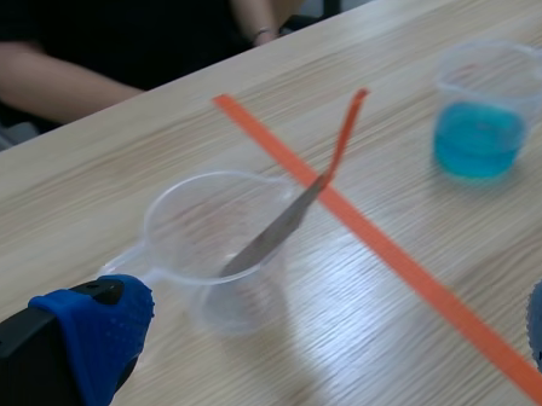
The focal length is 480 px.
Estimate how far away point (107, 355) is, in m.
0.095
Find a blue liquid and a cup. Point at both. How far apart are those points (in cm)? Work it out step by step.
Blue liquid: pixel (480, 138), depth ≈ 39.2 cm
Cup: pixel (208, 216), depth ≈ 34.0 cm
Offset across the image ≈ 22.7 cm
Depth offset = 39.2 − 34.0 = 5.2 cm
Total distance = √(offset across the image² + depth offset²) = √(22.7² + 5.2²) = 23.3 cm
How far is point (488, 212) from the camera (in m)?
0.403
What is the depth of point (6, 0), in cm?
56.3
